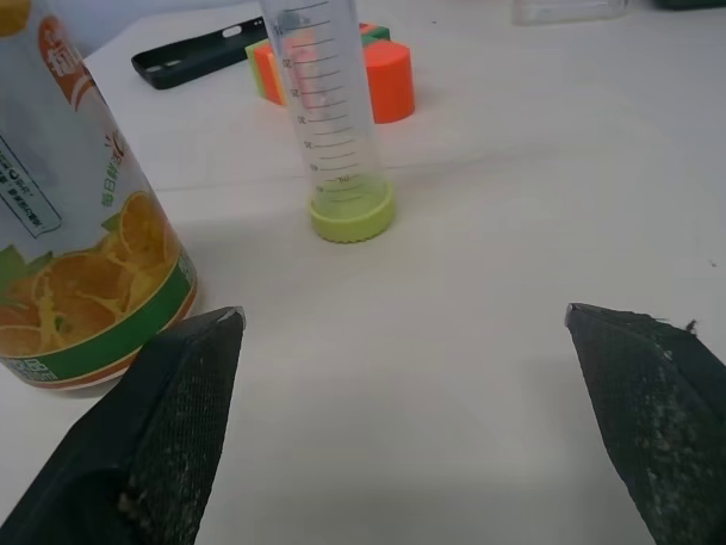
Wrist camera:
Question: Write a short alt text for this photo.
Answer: A gripper's view of a white surface with a fruit-decorated can, a clear graduated tube and some colourful objects.

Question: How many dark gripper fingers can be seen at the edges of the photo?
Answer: There are two dark gripper fingers.

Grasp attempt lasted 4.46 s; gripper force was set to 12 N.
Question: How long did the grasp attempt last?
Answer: 4.46 s

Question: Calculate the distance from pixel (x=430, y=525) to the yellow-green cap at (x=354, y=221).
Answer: ~4.6in

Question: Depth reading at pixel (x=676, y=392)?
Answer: 2.6in, roughly.

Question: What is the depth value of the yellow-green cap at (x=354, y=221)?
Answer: Roughly 7.5in.

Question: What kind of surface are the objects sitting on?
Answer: They are on a plain white surface that looks like a tabletop.

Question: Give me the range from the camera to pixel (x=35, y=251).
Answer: 4.7in.

